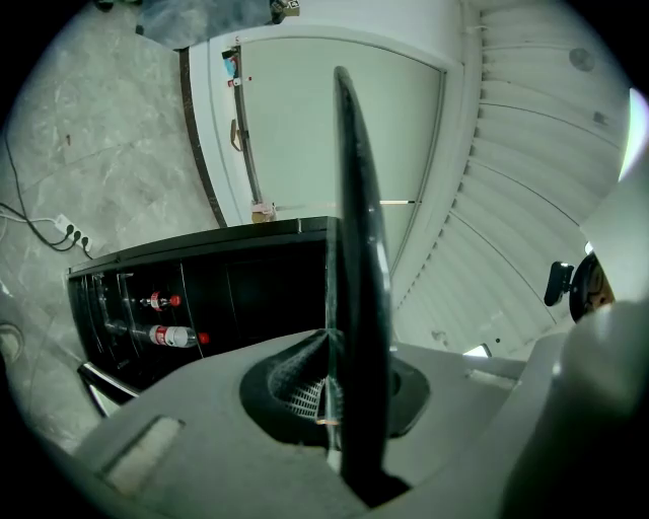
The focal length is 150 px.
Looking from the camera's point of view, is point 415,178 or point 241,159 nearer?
point 241,159

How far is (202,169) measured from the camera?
102.8 centimetres

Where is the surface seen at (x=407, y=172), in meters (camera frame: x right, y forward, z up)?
(0.964, 1.576, 1.001)

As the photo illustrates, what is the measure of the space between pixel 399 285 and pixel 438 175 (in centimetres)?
195.5

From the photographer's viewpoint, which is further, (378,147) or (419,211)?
(419,211)

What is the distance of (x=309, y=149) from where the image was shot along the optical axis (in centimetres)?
129.9

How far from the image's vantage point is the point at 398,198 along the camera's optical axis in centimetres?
179.0

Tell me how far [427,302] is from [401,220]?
1.496 m

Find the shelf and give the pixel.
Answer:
(269, 294)

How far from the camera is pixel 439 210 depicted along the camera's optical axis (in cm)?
167.6

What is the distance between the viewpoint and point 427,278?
89.91 inches

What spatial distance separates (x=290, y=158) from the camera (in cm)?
133.2

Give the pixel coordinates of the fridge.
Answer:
(203, 295)

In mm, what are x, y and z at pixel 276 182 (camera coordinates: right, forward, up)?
(-527, 1477, 773)

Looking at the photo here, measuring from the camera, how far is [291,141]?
48.12 inches

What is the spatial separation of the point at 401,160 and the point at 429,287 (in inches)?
77.84

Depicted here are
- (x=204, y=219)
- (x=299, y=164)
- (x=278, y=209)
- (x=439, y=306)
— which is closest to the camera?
(x=204, y=219)

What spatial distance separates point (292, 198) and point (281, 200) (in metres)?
0.128

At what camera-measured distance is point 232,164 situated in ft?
3.679
